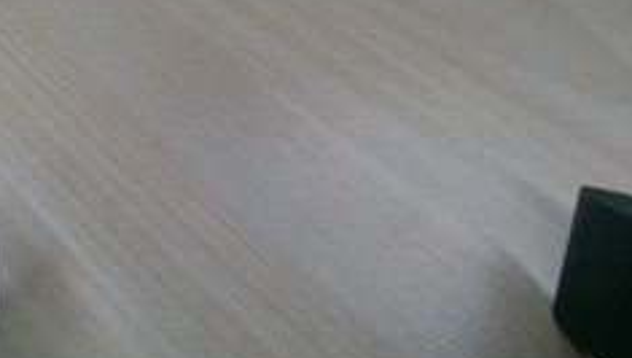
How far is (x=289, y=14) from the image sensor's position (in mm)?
125

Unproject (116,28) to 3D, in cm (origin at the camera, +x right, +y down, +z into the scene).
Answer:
(-4.1, -3.2, 11.6)

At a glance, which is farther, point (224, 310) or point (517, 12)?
point (517, 12)

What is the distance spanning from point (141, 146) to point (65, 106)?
0.058 ft

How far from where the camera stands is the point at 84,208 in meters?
0.099

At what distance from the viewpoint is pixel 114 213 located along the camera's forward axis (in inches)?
3.91

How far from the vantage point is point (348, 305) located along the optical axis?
3.92 inches

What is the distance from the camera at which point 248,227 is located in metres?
0.102

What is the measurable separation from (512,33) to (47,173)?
3.91 inches

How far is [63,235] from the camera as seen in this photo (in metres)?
0.096

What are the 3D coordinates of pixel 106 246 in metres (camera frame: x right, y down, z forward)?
(-0.036, 0.012, 0.097)

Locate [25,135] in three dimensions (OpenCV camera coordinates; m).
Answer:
(-0.055, -0.008, 0.103)

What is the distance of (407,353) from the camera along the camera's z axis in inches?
3.85

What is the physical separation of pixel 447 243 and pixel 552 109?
0.124 feet

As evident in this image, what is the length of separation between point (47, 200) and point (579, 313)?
0.283 feet

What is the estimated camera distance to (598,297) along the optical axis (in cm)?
8.7

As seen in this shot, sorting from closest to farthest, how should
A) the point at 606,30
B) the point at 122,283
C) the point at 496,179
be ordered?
the point at 122,283
the point at 496,179
the point at 606,30

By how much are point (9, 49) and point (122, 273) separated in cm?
5.4

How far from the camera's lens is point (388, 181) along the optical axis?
0.363ft

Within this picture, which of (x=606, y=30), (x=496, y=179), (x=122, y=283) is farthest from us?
(x=606, y=30)

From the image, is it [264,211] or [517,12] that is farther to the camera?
[517,12]

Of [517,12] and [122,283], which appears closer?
[122,283]

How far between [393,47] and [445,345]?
6.0 cm
